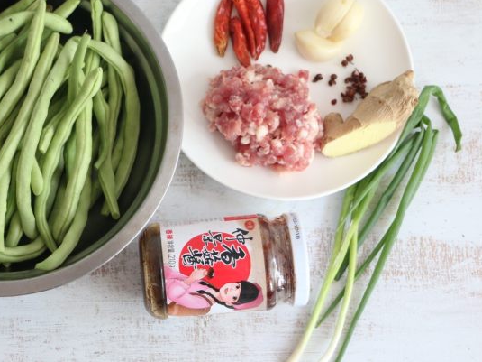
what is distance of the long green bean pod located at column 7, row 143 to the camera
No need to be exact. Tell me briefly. Depth: 55 cm.
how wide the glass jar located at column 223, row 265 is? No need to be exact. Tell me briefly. Somewhere near 6 cm.
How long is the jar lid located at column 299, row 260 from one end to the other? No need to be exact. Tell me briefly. It measures roughly 6 cm.
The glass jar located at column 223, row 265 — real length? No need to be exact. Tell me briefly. around 11 cm
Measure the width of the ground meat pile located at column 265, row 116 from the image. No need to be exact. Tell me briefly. It measures about 8 cm.
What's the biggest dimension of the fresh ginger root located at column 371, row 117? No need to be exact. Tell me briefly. Around 8 cm, longest side.
